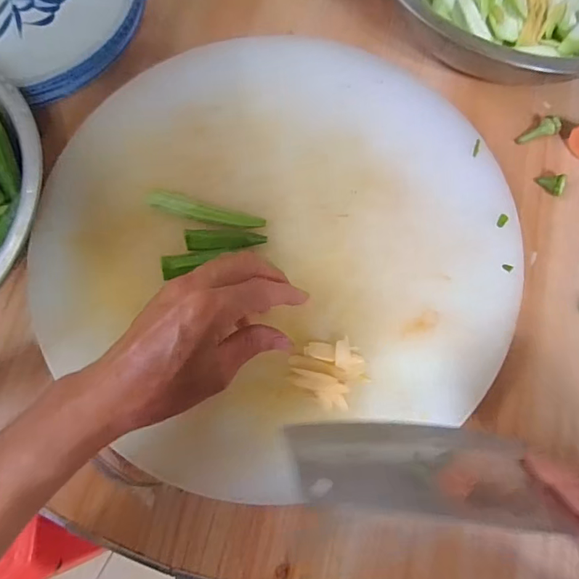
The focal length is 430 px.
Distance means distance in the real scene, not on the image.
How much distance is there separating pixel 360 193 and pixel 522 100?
0.210 metres

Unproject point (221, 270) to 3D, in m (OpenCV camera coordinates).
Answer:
(-0.046, -0.013, 0.288)

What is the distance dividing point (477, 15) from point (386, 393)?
1.169ft

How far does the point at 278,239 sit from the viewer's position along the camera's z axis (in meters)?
0.370

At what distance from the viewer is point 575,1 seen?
43.8 centimetres

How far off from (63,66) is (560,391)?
0.536 meters

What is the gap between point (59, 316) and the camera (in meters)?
0.351

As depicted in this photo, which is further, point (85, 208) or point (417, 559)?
point (85, 208)

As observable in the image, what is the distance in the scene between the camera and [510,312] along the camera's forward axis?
0.360 metres

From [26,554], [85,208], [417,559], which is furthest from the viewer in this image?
[26,554]

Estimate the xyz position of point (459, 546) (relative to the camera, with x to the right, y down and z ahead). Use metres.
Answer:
(0.134, 0.203, 0.339)

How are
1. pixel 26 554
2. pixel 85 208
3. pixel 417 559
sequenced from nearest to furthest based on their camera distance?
pixel 417 559 → pixel 85 208 → pixel 26 554

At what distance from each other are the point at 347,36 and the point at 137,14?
0.219m

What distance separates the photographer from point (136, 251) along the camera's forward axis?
1.231ft

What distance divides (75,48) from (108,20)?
0.143 feet

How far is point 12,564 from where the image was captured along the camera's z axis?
0.570m

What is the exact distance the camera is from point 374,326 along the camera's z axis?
1.166 feet

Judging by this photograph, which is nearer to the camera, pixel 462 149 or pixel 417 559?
pixel 417 559

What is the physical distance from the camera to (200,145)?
1.310 feet

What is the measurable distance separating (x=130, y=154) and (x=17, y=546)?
0.544 m

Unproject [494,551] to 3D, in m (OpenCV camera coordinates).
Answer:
(0.161, 0.205, 0.336)

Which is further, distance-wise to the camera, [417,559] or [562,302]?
[562,302]

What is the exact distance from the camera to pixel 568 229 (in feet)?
1.328
